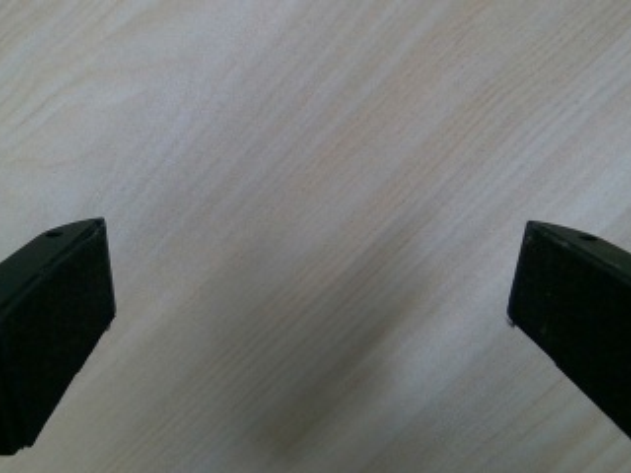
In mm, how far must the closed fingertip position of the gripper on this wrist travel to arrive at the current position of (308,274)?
21

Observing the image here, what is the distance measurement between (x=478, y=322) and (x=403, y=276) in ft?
0.087

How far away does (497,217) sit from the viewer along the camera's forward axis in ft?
0.445

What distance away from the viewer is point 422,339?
13.4cm

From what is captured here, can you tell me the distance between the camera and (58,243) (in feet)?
0.254

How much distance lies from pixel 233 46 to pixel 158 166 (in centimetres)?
4.5

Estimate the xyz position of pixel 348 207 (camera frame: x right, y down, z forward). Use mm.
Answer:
(10, -9, 134)

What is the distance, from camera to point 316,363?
0.434 feet

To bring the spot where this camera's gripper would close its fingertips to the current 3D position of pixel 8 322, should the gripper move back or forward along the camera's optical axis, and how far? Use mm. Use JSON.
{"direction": "back", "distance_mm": 55}

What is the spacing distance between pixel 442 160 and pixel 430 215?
1.8 cm

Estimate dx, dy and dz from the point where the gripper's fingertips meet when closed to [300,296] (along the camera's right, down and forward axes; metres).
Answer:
(-0.006, 0.012, 0.020)

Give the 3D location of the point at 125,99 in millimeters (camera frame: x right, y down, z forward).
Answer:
(-61, -44, 132)

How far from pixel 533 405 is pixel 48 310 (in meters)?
0.135

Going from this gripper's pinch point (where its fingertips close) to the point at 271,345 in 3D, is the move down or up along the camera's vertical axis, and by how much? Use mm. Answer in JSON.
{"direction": "down", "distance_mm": 28}

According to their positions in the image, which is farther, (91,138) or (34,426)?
(91,138)

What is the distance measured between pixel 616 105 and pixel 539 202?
3.8cm

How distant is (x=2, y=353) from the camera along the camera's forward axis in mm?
57

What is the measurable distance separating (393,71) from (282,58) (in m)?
0.035

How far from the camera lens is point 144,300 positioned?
131 mm

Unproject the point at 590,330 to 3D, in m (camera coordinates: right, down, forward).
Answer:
(0.047, 0.016, 0.077)

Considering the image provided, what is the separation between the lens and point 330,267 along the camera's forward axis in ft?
0.437

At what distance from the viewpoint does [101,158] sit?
0.132 m

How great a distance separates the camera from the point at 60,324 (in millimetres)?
71

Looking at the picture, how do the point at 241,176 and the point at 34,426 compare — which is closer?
the point at 34,426
